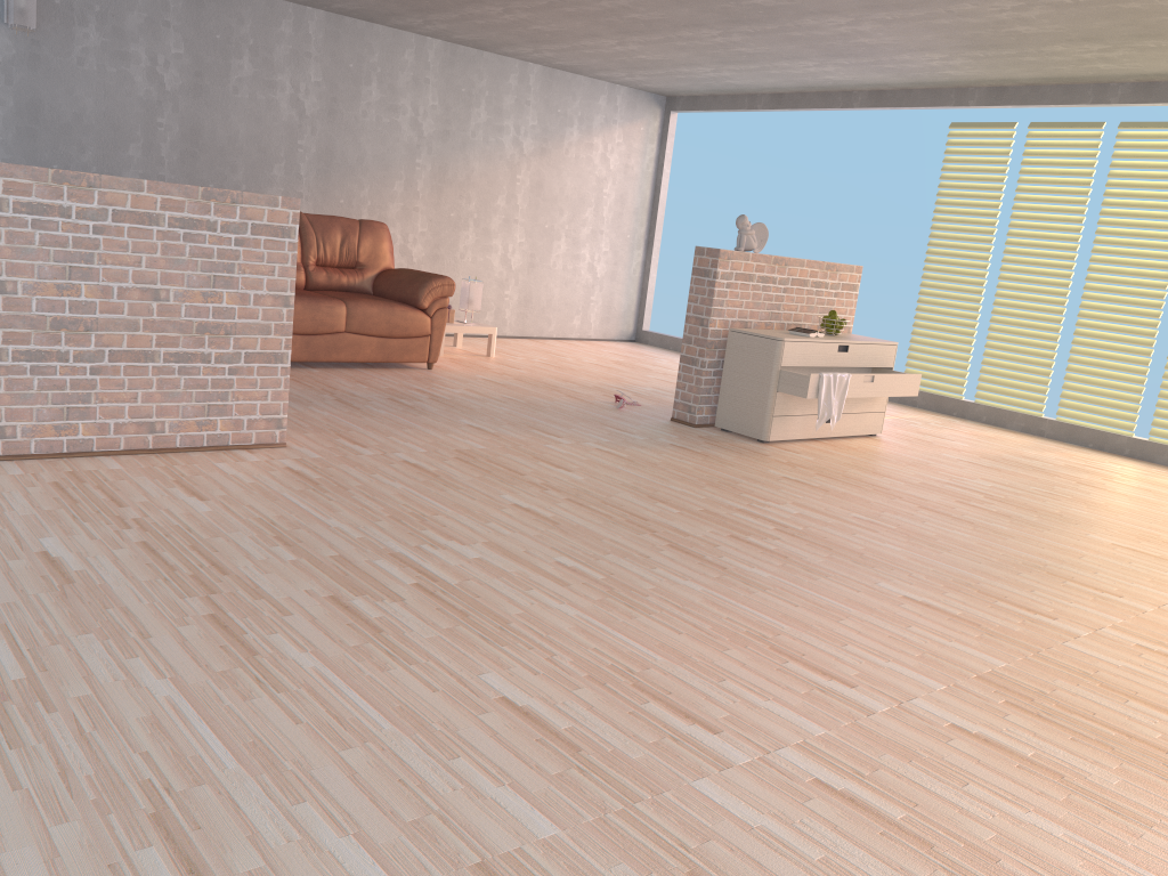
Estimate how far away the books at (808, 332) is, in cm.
606.7
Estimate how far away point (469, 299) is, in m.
8.04
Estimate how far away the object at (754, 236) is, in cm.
609.5
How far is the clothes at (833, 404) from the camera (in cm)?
574.3
